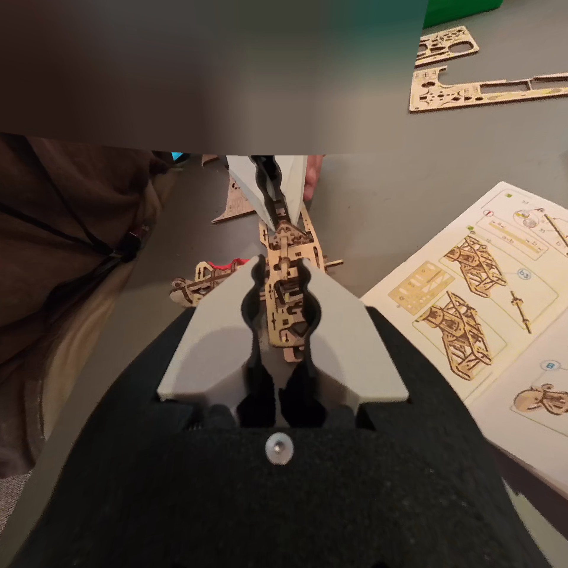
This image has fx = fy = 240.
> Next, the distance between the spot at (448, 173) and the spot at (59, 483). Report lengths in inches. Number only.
12.4
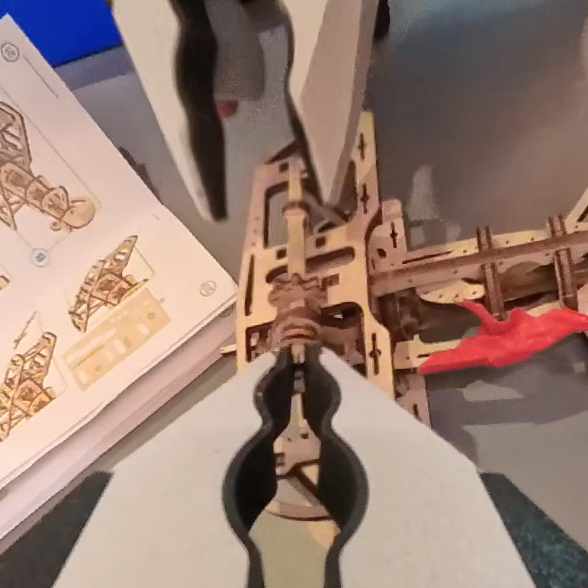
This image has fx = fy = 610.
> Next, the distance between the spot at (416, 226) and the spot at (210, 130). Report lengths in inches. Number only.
3.3
